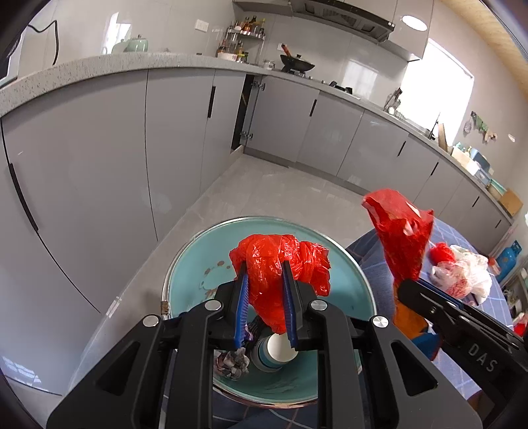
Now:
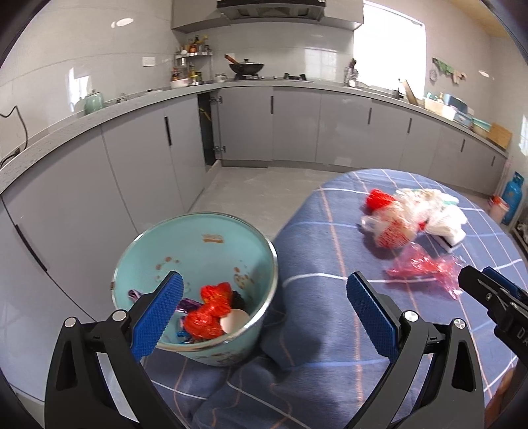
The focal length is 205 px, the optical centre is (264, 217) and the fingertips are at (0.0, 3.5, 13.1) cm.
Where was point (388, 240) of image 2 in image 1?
[453, 294]
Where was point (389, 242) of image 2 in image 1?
[452, 295]
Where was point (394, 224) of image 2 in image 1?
[461, 282]
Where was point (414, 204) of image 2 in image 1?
[473, 266]
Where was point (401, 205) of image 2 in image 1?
[467, 265]
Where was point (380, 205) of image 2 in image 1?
[445, 259]
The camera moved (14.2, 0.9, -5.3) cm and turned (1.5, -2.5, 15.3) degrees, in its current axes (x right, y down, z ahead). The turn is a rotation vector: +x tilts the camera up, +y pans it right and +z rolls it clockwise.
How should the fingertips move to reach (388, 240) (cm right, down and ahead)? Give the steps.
Match in image 1: (453, 294)
Lens distortion: too large to triangulate
Depth ≈ 21.7 cm
Right of the camera ≈ 15.3 cm
Down from the camera ≈ 2.9 cm
Offset = (right, down, depth) − fingertips = (15.3, 2.9, 21.7) − (0.0, 3.5, 13.1) = (15.3, -0.6, 8.6) cm
Is that point where the fingertips would close? no
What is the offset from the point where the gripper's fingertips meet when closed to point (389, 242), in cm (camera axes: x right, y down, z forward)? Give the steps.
Match in image 1: (452, 295)
Lens distortion: too large to triangulate
Depth ≈ 21.7 cm
Right of the camera ≈ 15.5 cm
Down from the camera ≈ 3.1 cm
Offset = (right, down, depth) − fingertips = (15.5, 3.1, 21.7) − (0.0, 3.5, 13.1) = (15.5, -0.4, 8.6) cm
Is that point where the fingertips would close? no
